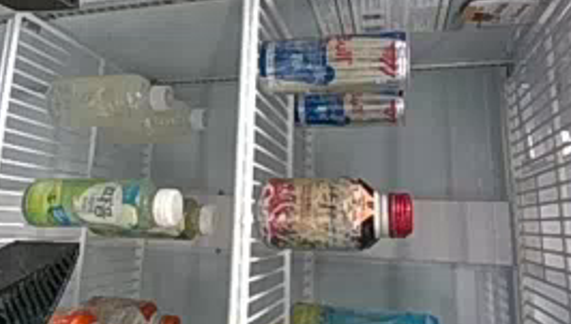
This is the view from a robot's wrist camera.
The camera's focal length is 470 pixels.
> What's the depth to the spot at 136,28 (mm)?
554 millimetres
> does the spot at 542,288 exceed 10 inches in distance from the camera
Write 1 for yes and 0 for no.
1
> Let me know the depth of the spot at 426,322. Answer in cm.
52.4 centimetres
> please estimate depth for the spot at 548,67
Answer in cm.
51.1 centimetres
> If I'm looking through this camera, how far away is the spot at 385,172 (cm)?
71.4 centimetres
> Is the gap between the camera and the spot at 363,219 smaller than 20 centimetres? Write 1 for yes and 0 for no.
0
